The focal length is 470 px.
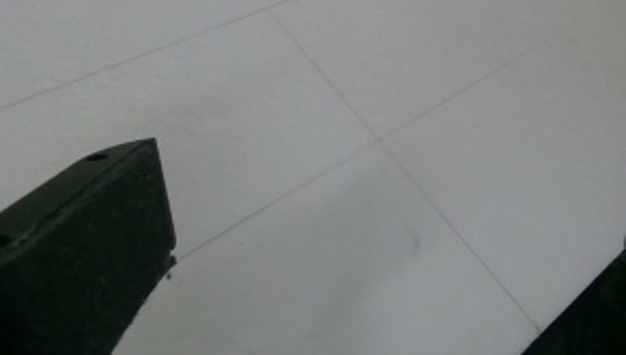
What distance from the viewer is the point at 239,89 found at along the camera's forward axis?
0.714 feet

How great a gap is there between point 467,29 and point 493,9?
0.086 feet

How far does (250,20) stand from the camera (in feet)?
0.78

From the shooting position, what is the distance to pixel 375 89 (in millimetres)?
227

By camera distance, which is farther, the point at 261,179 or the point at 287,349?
the point at 261,179

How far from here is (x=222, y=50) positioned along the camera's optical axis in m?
0.23

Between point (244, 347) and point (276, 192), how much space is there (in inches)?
2.45

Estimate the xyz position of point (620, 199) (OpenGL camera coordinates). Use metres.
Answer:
(0.152, -0.010, -0.213)

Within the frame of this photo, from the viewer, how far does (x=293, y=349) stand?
6.52 inches

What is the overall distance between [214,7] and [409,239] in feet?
0.49

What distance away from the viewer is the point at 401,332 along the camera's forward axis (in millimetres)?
172

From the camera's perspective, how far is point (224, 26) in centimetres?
23.4

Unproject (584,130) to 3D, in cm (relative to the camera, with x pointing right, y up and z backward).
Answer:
(14.2, 2.5, -23.1)

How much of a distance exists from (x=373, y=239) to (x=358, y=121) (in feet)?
0.19

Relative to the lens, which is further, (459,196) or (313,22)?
(313,22)

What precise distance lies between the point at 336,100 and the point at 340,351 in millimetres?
114

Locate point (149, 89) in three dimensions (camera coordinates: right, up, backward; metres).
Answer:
(-0.070, 0.038, -0.212)

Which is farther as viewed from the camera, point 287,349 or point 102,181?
point 287,349

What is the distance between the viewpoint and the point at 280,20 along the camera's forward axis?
241 millimetres

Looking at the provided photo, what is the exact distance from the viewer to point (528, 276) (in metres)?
0.19

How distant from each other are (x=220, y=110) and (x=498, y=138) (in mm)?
131

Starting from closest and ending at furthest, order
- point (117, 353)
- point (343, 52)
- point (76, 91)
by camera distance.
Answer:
point (117, 353), point (76, 91), point (343, 52)

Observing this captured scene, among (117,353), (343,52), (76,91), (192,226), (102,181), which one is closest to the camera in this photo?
(102,181)
